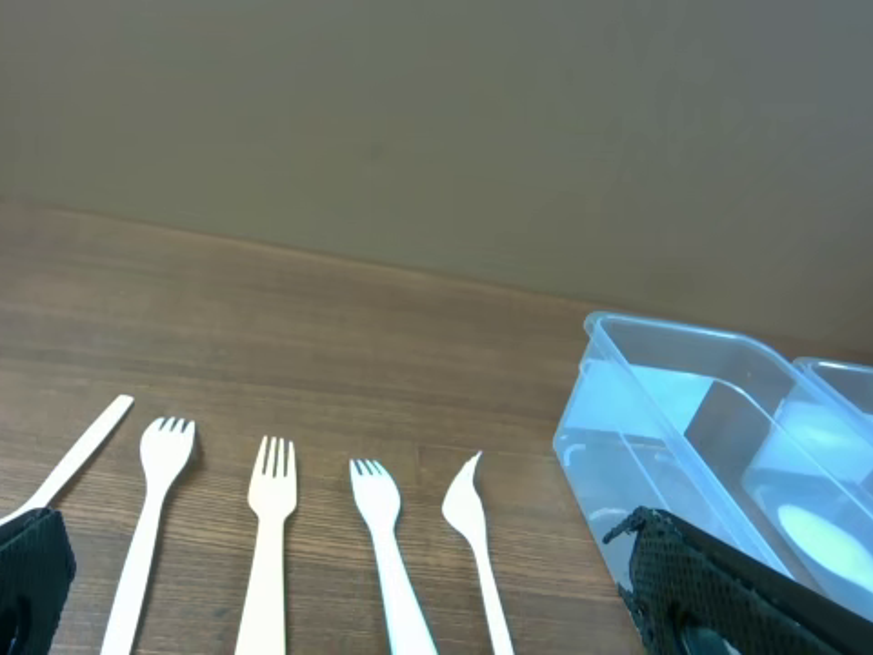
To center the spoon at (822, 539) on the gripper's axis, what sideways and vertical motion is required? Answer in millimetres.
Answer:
279 mm to the right; 192 mm down
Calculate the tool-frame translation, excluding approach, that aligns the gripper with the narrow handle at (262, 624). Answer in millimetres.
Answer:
39 mm to the left; 158 mm down
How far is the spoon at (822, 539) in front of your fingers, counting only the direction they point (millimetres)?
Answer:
187 mm
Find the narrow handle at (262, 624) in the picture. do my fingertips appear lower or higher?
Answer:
higher
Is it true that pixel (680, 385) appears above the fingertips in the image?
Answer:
yes
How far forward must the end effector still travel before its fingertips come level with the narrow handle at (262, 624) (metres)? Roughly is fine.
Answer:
0.10 m
